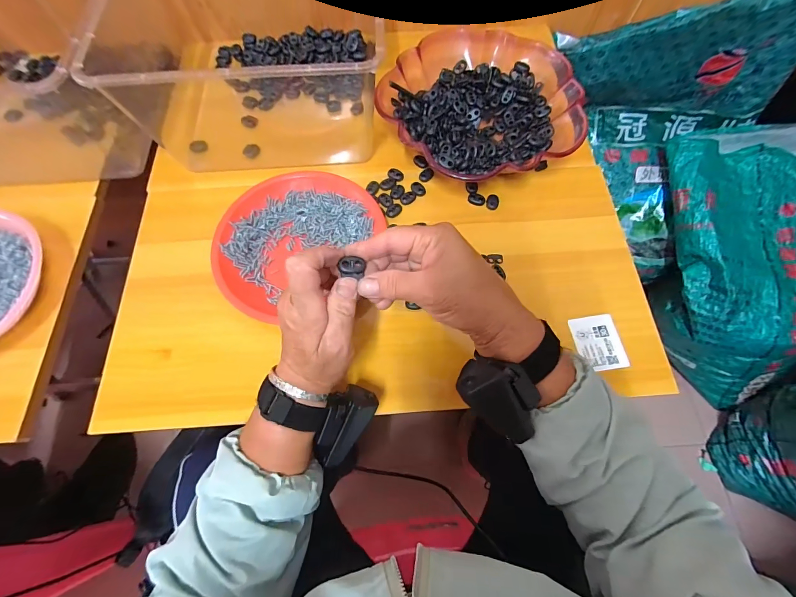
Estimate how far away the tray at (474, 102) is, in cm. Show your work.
Edge pixels: (375, 101), (585, 101)
Actual span ≈ 27.9 cm
Span in pixels = 585 − 375 = 210 px
Focal length ≈ 340 px
Depth = focal length × actual span ÷ span in pixels = 340 × 27.9 ÷ 210 = 45.2 cm
